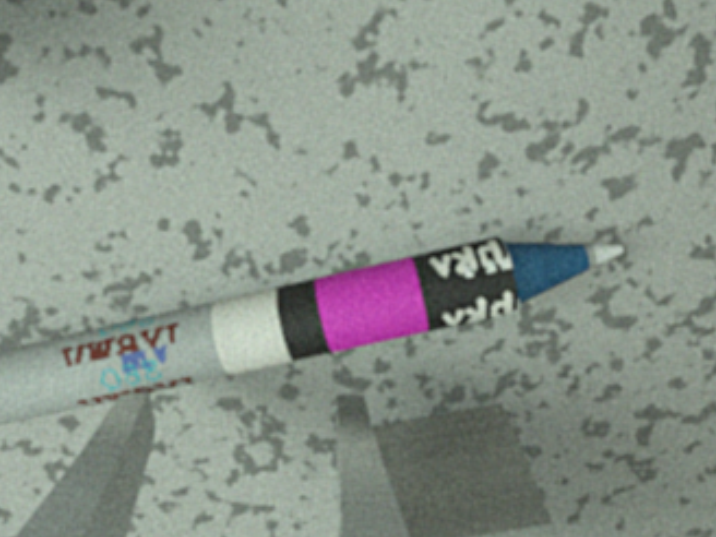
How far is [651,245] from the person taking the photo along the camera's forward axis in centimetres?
12.2

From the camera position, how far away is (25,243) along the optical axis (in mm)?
112

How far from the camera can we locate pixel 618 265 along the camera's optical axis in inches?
4.88

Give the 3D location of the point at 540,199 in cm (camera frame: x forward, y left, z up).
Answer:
(11.6, -3.3, 1.2)

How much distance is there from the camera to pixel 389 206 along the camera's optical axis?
114 mm

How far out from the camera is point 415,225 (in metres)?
0.12

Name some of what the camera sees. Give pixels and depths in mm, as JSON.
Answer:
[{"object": "marker", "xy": [245, 332], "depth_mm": 109}, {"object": "block", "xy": [474, 524], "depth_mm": 112}]

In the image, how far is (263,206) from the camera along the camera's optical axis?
0.368 ft

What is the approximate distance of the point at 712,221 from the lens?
0.397ft

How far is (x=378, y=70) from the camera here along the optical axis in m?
0.10

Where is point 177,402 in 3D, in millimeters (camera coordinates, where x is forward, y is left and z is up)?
(132, 38, -28)
